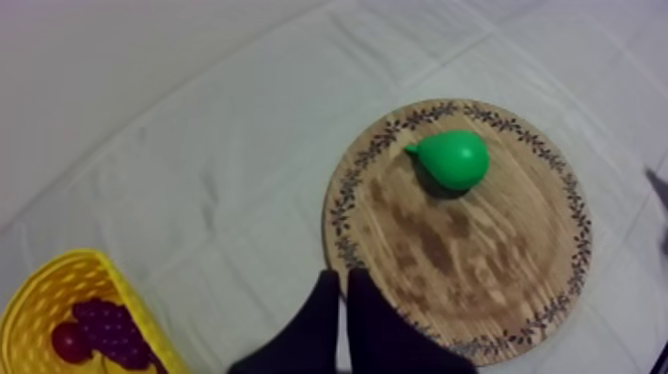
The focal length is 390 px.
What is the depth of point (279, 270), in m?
0.409
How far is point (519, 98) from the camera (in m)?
0.469
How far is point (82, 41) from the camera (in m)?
0.362
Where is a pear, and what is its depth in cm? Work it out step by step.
Position in the image: (450, 152)
Endpoints: (434, 135), (479, 180)
Apparent size = √((479 − 434)² + (180 − 135)²) = 64 px
Physical size ≈ 7.1 cm
Distance = focal length × physical size / apparent size = 390 × 7.1 / 64 = 43.3 cm
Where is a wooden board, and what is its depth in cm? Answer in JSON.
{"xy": [474, 258], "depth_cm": 39.2}
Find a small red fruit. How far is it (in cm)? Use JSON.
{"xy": [73, 349], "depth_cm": 33.4}
